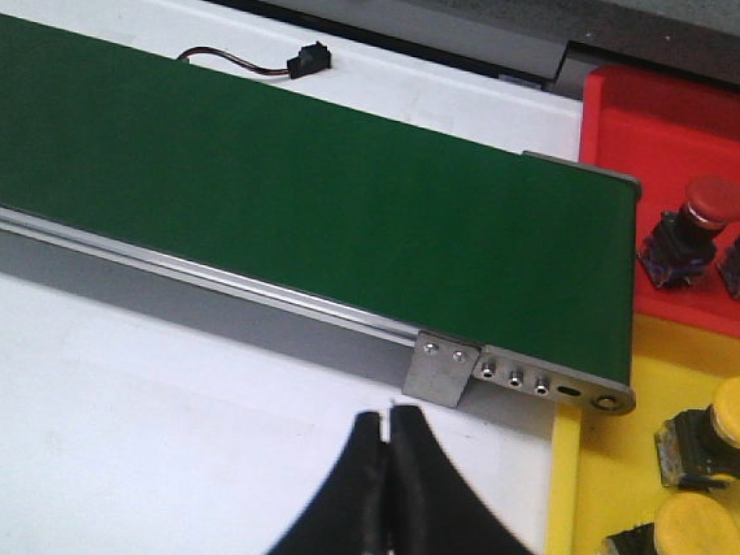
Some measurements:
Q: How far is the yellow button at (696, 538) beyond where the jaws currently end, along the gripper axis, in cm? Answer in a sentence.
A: The fingertips would draw even with the yellow button at (696, 538) after a forward move of 11.7 centimeters.
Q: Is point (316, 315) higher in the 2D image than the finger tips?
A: Yes.
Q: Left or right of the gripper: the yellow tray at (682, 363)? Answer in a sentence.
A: Compared with the jaws, the yellow tray is off to the right.
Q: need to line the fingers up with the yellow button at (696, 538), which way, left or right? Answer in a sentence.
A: The yellow button at (696, 538) lies to the gripper's right.
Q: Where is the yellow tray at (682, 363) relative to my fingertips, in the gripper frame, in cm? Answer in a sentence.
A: The hand-frame displacement from the fingertips to the yellow tray at (682, 363) is 18.8 centimeters right, 11.8 centimeters down and 26.2 centimeters forward.
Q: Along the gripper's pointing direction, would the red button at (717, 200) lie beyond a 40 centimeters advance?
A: No.
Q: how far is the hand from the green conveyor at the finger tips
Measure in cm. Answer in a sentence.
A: The green conveyor is located 26.5 centimeters from the end effector's fingertips.
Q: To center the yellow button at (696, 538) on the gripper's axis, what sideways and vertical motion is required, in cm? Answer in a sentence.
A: The in-plane displacement from the gripper axis to the yellow button at (696, 538) amounts to 13.1 centimeters right and 12.6 centimeters down.
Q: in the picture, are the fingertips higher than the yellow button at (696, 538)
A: Yes.
